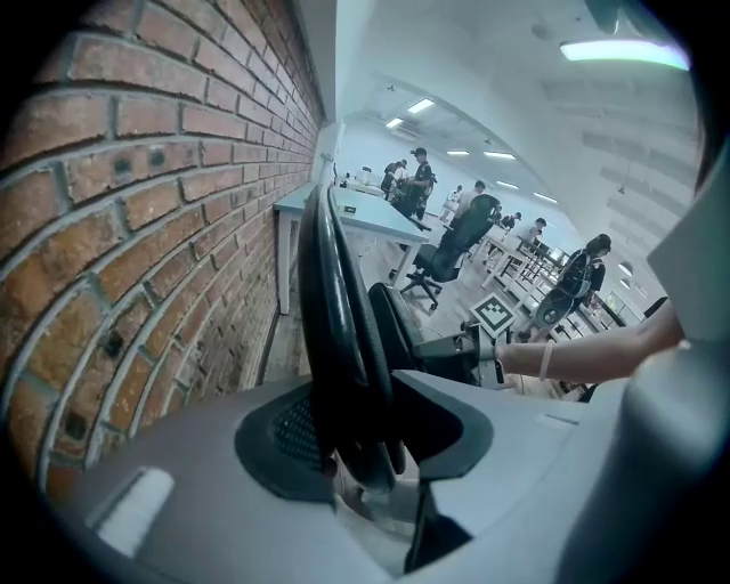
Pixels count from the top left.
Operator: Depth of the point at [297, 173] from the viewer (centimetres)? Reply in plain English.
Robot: From the lens, the point at [297, 173] is about 97.9 cm away.
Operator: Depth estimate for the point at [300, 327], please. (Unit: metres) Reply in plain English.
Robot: The point at [300, 327] sits 1.100 m from the camera.
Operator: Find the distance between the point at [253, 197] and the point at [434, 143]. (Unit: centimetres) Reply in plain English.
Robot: Taking depth into account, the point at [253, 197] and the point at [434, 143] are 630.6 cm apart.
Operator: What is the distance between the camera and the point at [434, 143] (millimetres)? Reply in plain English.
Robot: The point at [434, 143] has a depth from the camera of 4306 mm.
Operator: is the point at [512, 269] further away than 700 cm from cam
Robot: No.
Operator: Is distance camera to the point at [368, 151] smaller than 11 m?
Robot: Yes.
